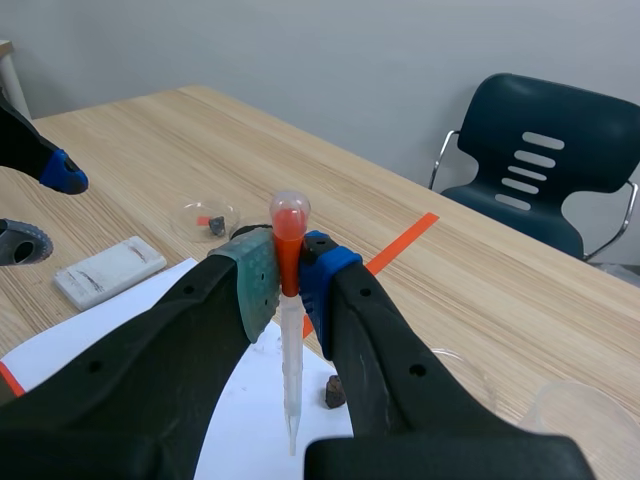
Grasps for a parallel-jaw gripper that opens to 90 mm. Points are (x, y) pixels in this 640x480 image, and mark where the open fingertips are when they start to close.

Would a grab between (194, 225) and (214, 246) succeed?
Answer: No

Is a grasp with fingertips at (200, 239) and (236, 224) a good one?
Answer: Yes

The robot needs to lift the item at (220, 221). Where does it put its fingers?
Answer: [[203, 235], [232, 226]]

